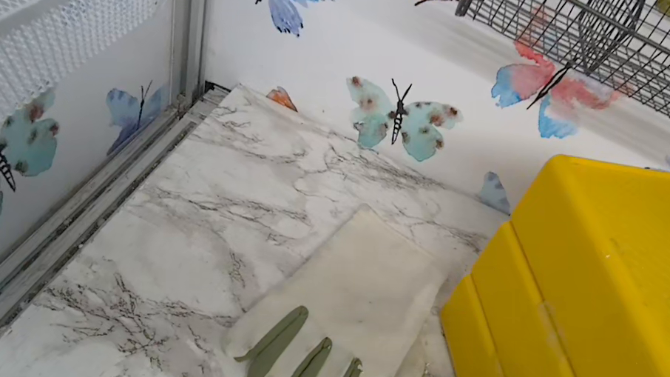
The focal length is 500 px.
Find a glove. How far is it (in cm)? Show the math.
Pixel: (327, 335)
Edges: (280, 284), (394, 374)
Size in pixels = sqrt((394 - 280)^2 + (374 - 284)^2) = 145 px
Actual size: about 13.7 cm
Depth = focal length * actual size / size in pixels = 500 * 13.7 / 145 = 47.2 cm
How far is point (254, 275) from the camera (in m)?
0.49
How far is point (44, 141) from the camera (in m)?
0.47
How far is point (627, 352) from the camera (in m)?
0.31
